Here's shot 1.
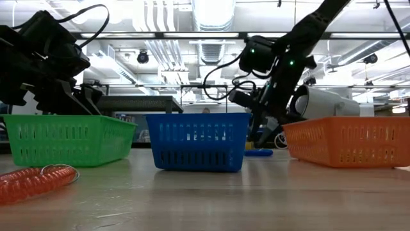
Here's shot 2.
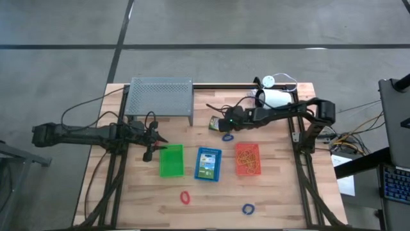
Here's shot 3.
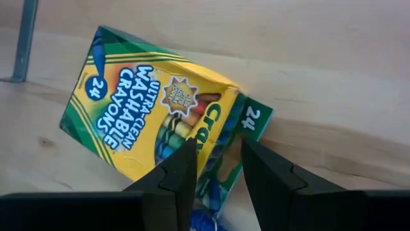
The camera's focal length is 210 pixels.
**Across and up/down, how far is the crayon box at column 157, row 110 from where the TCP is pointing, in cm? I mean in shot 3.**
Left 3.6 centimetres and up 1.8 centimetres

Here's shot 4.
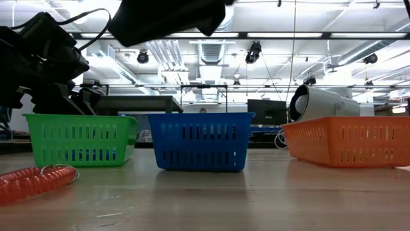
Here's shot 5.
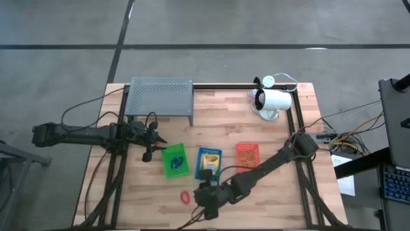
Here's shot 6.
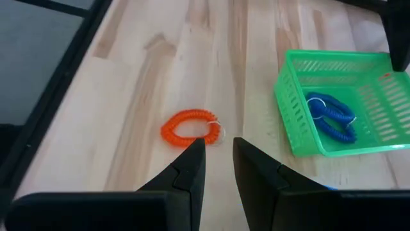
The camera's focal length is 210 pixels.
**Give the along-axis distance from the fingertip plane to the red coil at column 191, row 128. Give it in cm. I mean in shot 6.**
10.2 centimetres

